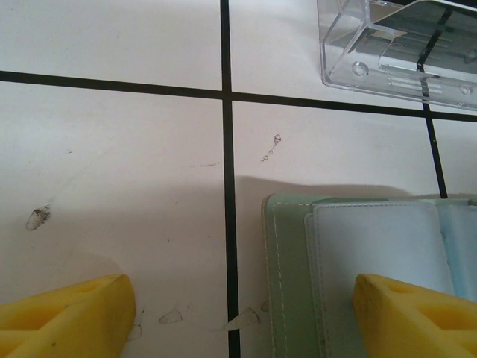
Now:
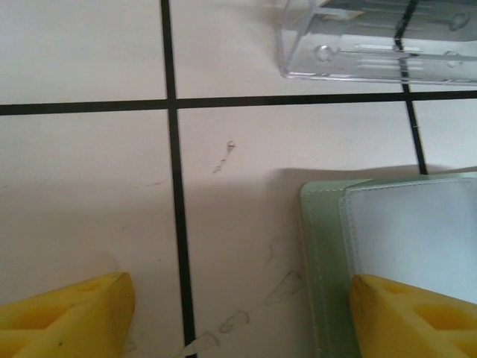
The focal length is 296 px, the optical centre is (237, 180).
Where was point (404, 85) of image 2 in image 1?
[424, 104]
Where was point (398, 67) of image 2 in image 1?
[420, 88]
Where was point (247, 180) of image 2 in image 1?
[291, 172]
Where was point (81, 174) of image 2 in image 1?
[141, 150]
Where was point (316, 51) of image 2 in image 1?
[353, 65]
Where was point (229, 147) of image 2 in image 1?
[275, 139]
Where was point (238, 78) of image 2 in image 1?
[285, 80]
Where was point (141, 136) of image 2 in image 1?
[198, 121]
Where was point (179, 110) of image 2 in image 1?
[233, 102]
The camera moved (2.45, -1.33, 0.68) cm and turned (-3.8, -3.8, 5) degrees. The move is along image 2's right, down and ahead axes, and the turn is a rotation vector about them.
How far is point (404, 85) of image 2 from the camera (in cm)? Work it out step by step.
In image 1: (424, 104)
Lens distortion: small
Without the rotation = (424, 104) rotated by (3.8, 3.8, -5) degrees = (448, 60)
Parallax in x = 448 - 404 = 44 px
Pixels from centre = 448 - 237 = 211 px
Depth = (focal length * move right - pixels from centre * move ahead) / parallax = (296 * 2.45 - 211 * 0.68) / 44 = (725.2 - 143.48) / 44 = 581.72 / 44 = 13.2 cm
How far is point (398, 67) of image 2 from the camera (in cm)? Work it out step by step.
In image 1: (420, 88)
Lens distortion: small
Without the rotation = (420, 88) rotated by (3.8, 3.8, -5) degrees = (443, 43)
Parallax in x = 443 - 398 = 45 px
Pixels from centre = 443 - 237 = 206 px
Depth = (focal length * move right - pixels from centre * move ahead) / parallax = (296 * 2.45 - 206 * 0.68) / 45 = (725.2 - 140.08) / 45 = 585.12 / 45 = 13.0 cm
